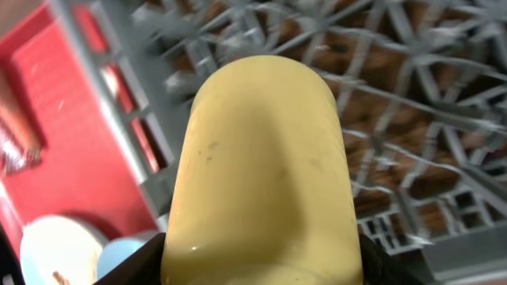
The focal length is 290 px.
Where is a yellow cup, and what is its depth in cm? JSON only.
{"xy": [261, 241], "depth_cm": 7.0}
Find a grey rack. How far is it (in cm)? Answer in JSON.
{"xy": [142, 25], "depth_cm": 27.1}
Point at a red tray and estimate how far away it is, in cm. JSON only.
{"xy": [80, 185], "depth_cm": 36.7}
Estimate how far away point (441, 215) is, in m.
0.24
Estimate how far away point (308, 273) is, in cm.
7.1
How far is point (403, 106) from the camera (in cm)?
23.6
